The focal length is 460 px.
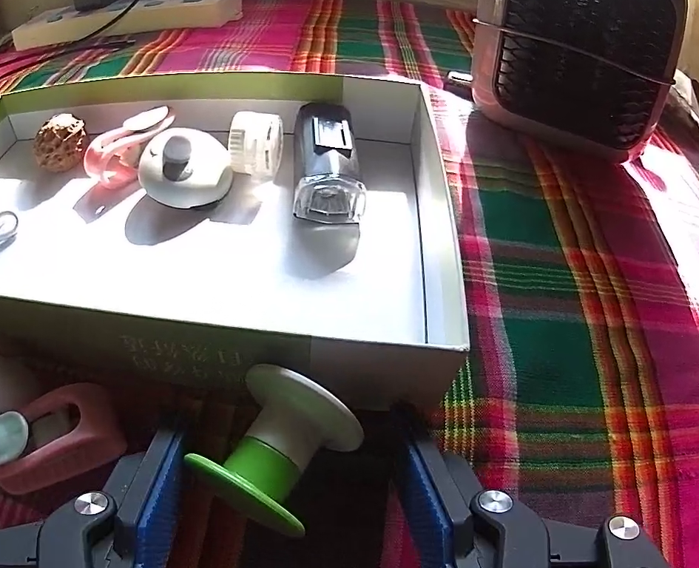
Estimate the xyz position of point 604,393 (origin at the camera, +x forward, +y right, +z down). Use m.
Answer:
(0.140, 0.092, 0.037)

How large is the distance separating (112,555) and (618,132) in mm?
281

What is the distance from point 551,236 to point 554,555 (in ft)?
0.498

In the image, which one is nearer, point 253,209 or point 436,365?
point 436,365

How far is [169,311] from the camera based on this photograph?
0.478 ft

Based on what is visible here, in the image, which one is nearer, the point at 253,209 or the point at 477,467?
the point at 477,467

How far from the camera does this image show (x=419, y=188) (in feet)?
0.636

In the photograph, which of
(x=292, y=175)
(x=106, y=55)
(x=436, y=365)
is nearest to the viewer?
(x=436, y=365)

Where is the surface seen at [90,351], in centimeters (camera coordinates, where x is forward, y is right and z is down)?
(11.5, -7.4, 1.9)

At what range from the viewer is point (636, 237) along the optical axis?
0.200 meters

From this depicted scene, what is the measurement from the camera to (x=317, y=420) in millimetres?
101

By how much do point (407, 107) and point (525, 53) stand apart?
0.076m

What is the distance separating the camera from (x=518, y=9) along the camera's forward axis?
192mm

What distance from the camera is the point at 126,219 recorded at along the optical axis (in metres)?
0.174

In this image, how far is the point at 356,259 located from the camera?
167mm

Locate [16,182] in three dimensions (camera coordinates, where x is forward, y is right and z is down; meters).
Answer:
(0.189, -0.173, -0.056)

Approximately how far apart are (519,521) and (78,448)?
0.105 m

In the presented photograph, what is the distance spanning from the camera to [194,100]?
0.672ft

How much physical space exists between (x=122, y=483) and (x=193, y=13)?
0.398 meters

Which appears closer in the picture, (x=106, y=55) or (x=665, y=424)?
(x=665, y=424)

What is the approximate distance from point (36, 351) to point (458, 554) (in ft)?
0.438

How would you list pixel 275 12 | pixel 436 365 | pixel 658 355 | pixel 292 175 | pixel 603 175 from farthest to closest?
pixel 275 12, pixel 603 175, pixel 292 175, pixel 658 355, pixel 436 365

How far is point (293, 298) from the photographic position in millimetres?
154
